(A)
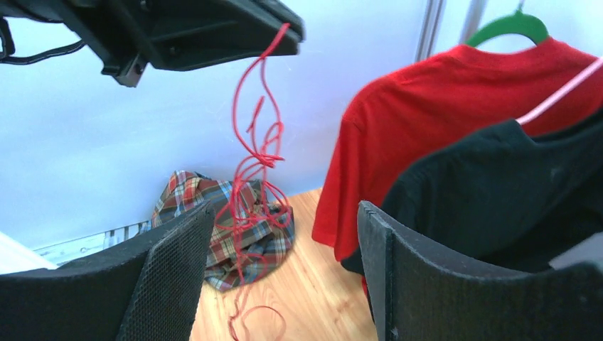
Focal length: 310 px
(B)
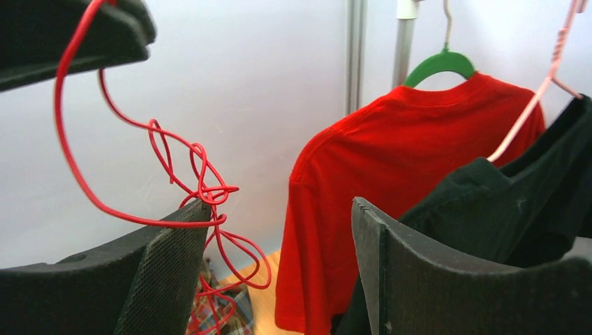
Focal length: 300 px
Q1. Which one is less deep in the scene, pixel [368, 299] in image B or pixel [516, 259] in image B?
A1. pixel [368, 299] in image B

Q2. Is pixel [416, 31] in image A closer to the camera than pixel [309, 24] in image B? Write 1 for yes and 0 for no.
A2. 0

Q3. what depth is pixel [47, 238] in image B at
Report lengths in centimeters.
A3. around 48 cm

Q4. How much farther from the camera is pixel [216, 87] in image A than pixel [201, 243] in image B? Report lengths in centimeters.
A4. 48 cm

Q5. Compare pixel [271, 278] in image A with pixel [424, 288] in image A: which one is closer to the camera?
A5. pixel [424, 288] in image A

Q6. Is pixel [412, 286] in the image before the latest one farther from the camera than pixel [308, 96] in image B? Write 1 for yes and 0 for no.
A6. 0

